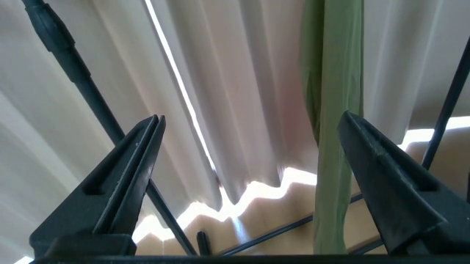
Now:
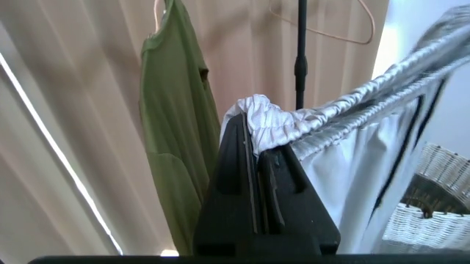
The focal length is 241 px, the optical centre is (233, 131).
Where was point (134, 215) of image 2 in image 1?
[233, 133]
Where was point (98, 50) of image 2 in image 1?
out of view
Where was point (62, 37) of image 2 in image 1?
out of view
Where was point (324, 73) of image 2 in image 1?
out of view
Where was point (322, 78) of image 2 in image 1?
out of view
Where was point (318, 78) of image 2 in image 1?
out of view
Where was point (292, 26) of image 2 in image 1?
out of view
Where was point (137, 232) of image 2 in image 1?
[234, 152]
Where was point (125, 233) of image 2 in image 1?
[222, 151]
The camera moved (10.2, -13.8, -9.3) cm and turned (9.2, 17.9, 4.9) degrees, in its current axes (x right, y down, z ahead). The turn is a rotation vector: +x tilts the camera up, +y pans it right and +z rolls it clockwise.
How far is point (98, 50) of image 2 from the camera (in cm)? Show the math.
In image 1: out of view, so can't triangulate
Depth ≈ 50.2 cm
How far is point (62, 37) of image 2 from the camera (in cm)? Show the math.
In image 1: out of view, so can't triangulate
Depth ≈ 46.1 cm
